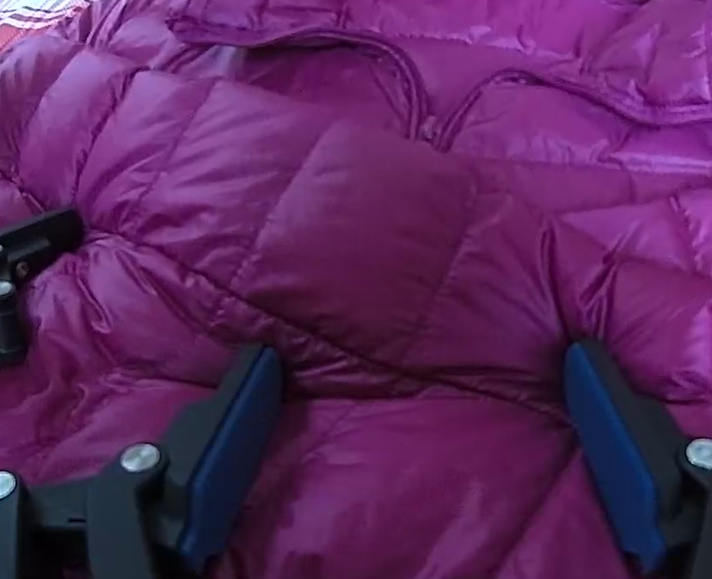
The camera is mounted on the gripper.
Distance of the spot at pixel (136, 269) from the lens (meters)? 0.128 m
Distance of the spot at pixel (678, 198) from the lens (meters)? 0.113 m
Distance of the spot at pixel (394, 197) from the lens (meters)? 0.124 m
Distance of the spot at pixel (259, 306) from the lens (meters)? 0.119 m
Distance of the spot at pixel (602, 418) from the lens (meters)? 0.085 m
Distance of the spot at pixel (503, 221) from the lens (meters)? 0.117 m
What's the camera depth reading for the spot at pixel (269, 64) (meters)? 0.170 m
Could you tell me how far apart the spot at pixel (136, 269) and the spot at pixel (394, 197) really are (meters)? 0.068 m
